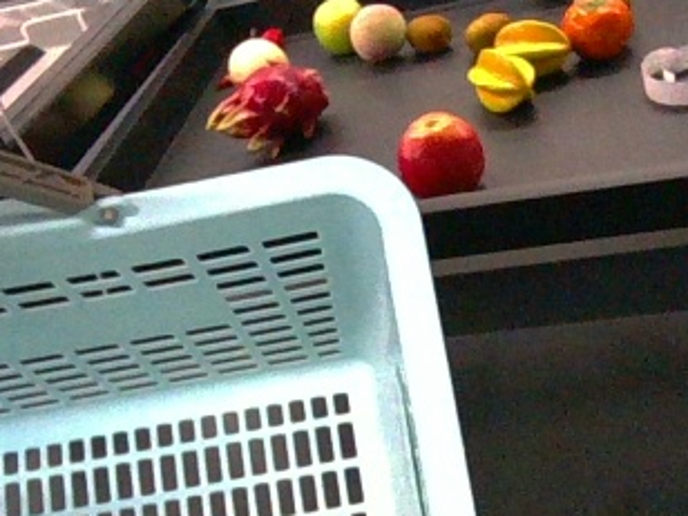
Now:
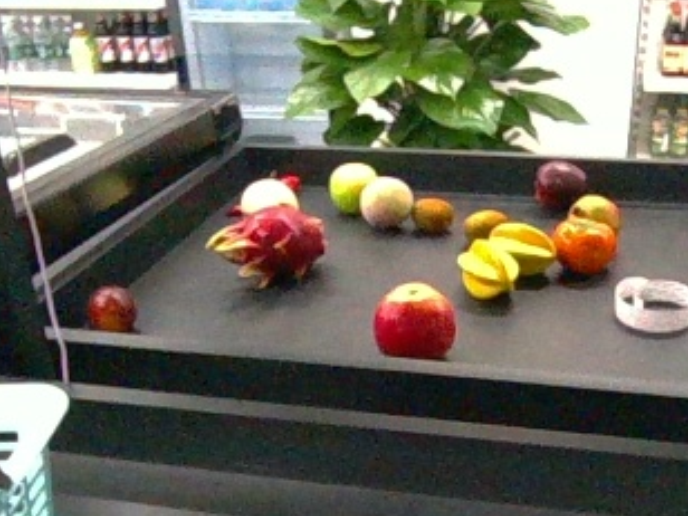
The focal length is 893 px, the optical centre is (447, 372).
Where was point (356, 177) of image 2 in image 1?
[339, 13]
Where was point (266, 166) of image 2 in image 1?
[243, 25]
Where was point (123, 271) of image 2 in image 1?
[132, 176]
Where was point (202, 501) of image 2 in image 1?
hidden
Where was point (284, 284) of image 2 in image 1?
[296, 148]
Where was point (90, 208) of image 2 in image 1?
[79, 118]
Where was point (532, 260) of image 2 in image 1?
[546, 57]
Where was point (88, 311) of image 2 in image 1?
hidden
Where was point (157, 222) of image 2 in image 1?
[150, 114]
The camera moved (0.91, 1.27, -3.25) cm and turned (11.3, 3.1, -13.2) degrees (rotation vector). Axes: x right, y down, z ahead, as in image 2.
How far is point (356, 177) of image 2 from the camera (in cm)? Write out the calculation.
In image 1: (339, 13)
Lens distortion: small
Corrected for the turn = (339, 13) rotated by (-11.3, -3.1, 13.2) degrees = (359, 183)
Disparity in y = 183 - 177 = 6 px, too small to triangulate
Depth by eye ~ 142.1 cm
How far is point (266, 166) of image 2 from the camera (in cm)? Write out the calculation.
In image 1: (243, 25)
Lens distortion: small
Corrected for the turn = (243, 25) rotated by (-11.3, -3.1, 13.2) degrees = (267, 171)
Disparity in y = 171 - 166 = 5 px, too small to triangulate
Depth by eye ~ 158.2 cm
